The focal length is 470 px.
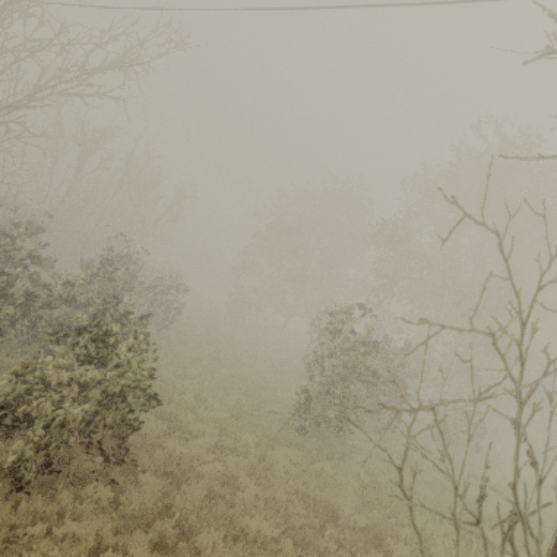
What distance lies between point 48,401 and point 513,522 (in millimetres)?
6254

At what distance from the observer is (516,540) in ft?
39.3

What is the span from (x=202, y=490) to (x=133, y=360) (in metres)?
2.80

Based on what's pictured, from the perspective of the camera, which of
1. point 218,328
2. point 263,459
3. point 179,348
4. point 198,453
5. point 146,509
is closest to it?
point 146,509

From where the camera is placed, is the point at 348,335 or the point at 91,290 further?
the point at 91,290

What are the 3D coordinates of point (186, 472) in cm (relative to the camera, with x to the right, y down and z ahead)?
(-159, 355, 942)

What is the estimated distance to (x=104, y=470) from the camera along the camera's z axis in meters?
8.38

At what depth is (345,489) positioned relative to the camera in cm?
1088

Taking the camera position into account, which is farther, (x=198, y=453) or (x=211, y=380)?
(x=211, y=380)

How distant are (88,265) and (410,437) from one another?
46.4 feet

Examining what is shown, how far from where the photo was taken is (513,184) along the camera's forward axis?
25492mm

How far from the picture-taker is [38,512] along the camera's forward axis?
23.0ft

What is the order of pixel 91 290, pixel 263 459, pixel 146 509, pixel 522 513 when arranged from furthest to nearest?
pixel 91 290 > pixel 263 459 > pixel 146 509 > pixel 522 513

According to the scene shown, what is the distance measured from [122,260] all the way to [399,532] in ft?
50.3

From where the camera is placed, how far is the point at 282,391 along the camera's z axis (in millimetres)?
19725

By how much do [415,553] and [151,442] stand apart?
19.0ft

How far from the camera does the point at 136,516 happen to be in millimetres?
7689

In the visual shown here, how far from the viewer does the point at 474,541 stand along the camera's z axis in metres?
10.7

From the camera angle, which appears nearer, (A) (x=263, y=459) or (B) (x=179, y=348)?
(A) (x=263, y=459)

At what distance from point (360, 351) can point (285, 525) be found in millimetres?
5471

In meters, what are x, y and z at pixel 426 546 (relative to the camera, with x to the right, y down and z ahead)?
(3.32, 5.81, 10.46)
